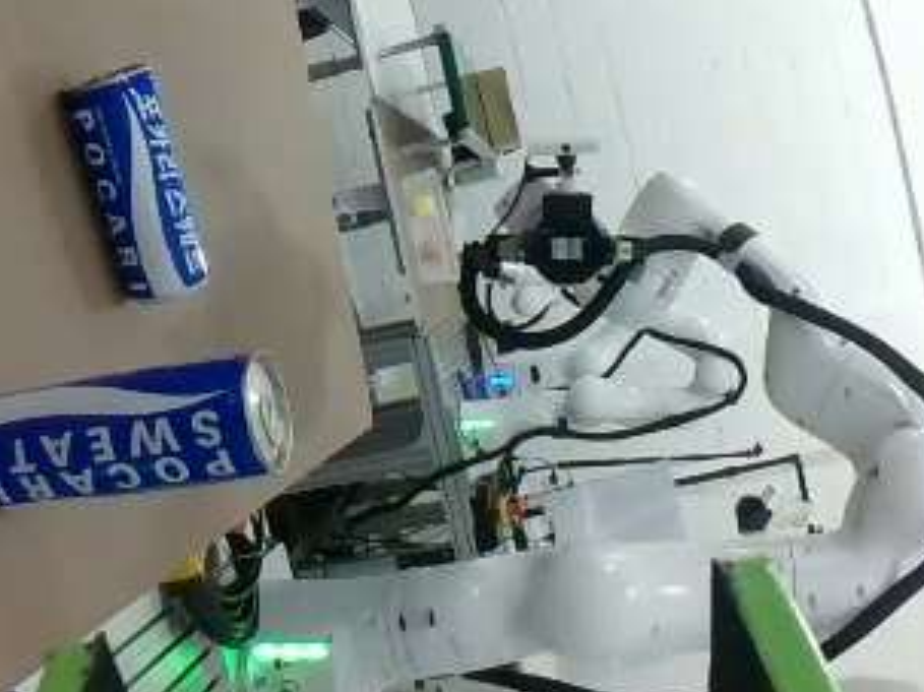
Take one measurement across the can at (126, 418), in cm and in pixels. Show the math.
True span ≈ 4.9 cm
Opposite edges: (120, 374), (137, 492)
Span in the image = √((137 - 120)² + (492 - 374)²) = 119 px
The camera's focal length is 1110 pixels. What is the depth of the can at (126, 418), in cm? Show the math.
Distance from the camera = focal length × true span / span in the image = 1110 × 4.9 / 119 = 45.7 cm
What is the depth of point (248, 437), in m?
0.429
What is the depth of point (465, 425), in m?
2.915
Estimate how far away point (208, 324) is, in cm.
77.8
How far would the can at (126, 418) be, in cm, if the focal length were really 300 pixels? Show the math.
Distance from the camera = focal length × true span / span in the image = 300 × 4.9 / 119 = 12.4 cm
